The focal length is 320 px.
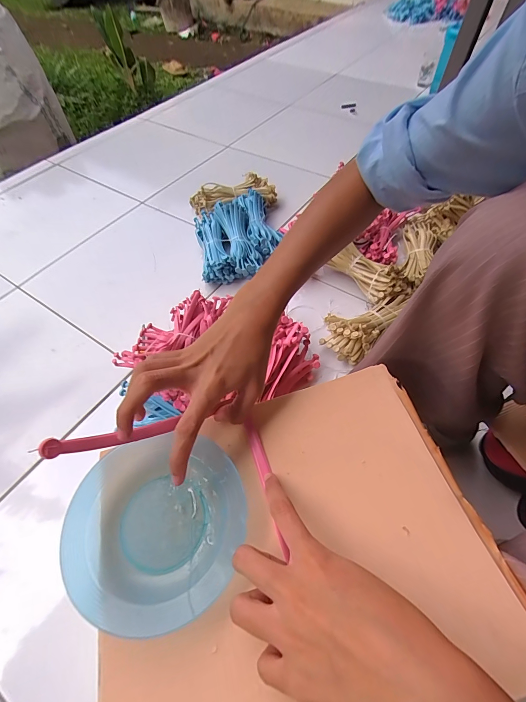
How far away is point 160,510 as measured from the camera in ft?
0.849

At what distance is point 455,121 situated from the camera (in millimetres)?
235

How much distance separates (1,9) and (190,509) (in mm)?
1683

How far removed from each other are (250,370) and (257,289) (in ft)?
0.236

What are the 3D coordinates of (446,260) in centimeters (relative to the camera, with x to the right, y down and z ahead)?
(13.9, -6.8, 24.4)

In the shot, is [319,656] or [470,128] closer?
[319,656]

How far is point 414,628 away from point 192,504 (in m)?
0.167

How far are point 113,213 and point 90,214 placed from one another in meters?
0.070

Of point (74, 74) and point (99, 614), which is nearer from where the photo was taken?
point (99, 614)

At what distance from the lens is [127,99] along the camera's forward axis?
5.473 ft

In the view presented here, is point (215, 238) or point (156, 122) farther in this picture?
point (156, 122)

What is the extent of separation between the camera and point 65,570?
223mm

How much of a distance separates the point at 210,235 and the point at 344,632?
2.336 feet

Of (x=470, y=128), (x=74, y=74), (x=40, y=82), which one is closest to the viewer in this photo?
(x=470, y=128)

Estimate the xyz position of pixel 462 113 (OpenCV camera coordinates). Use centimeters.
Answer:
(14.1, -16.8, 23.0)

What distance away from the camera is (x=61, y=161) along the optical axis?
39.11 inches

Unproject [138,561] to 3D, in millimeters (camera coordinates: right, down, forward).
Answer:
(-92, 154, 238)

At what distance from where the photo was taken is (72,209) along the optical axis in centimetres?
98.7

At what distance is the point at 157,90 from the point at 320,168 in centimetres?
119.9

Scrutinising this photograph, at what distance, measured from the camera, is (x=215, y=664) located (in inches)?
8.29

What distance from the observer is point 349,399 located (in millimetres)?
309

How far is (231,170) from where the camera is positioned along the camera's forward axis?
1125mm

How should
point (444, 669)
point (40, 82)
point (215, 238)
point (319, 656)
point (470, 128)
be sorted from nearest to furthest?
1. point (444, 669)
2. point (319, 656)
3. point (470, 128)
4. point (215, 238)
5. point (40, 82)
